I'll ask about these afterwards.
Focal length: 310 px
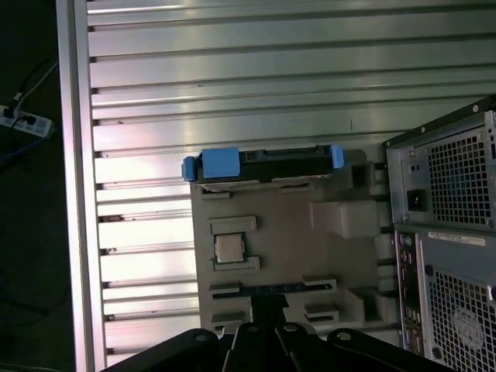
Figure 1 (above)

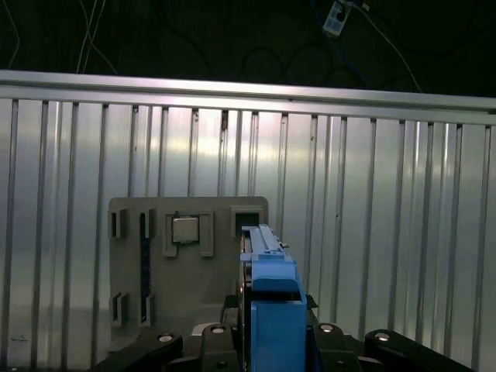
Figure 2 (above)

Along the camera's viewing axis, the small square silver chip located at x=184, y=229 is thirty-nine centimetres out.
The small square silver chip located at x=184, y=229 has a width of three centimetres.
